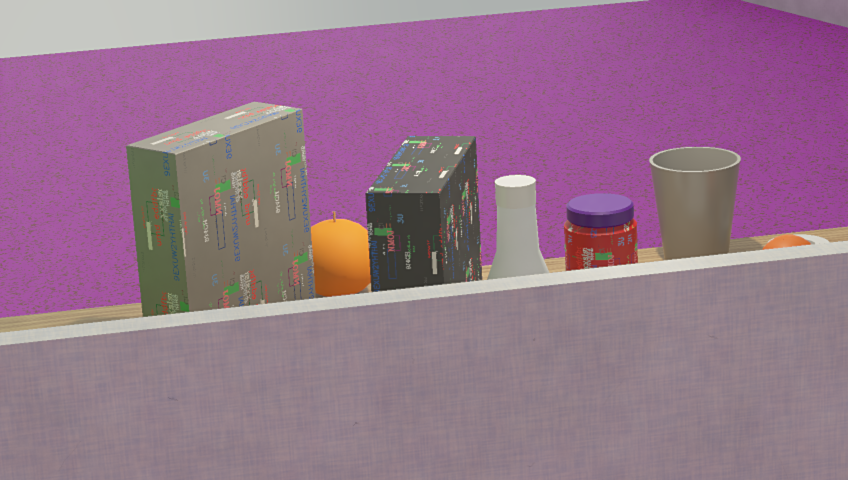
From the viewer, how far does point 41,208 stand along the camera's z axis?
4.717 metres

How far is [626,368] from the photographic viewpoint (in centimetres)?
122.9

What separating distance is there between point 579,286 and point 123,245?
3.304m

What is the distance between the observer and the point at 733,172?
2072 mm

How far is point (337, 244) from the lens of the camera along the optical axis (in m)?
2.037

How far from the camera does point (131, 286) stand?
418.7 centimetres

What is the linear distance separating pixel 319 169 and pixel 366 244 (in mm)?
2857

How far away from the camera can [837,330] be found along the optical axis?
1.246m

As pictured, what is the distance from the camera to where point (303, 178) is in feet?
6.401

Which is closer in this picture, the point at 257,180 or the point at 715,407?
the point at 715,407

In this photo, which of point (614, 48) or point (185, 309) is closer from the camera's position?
point (185, 309)

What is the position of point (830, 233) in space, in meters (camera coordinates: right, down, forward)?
(0.410, -0.007, 2.185)

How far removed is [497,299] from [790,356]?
0.178 metres

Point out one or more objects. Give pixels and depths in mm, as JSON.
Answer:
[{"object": "box", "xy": [223, 212], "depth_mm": 1872}]

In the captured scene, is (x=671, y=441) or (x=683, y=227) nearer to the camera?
(x=671, y=441)

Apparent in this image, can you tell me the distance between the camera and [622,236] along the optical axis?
6.275ft

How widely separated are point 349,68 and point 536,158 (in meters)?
1.064

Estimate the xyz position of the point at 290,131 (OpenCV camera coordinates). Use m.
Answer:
(-0.119, -0.096, 1.927)
